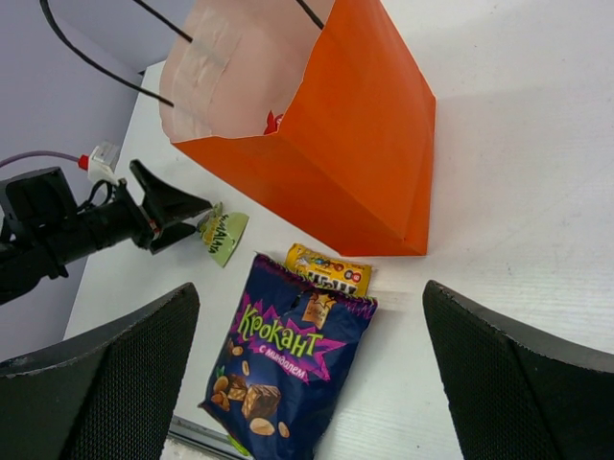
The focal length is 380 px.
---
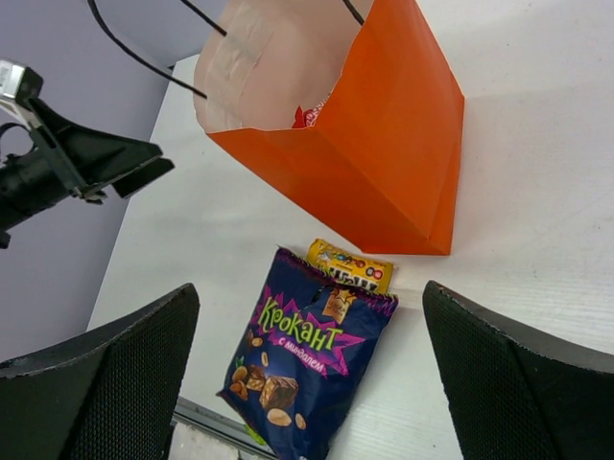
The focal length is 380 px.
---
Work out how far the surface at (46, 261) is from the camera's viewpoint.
750 mm.
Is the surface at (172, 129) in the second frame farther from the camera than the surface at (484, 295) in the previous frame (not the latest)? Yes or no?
Yes.
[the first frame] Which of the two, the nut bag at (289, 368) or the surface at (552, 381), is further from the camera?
The nut bag at (289, 368).
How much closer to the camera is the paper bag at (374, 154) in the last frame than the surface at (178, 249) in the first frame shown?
374 mm.
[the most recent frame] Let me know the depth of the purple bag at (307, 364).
416 mm.
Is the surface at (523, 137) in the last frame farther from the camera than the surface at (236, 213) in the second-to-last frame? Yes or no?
No.
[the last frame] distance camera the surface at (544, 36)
443 mm.
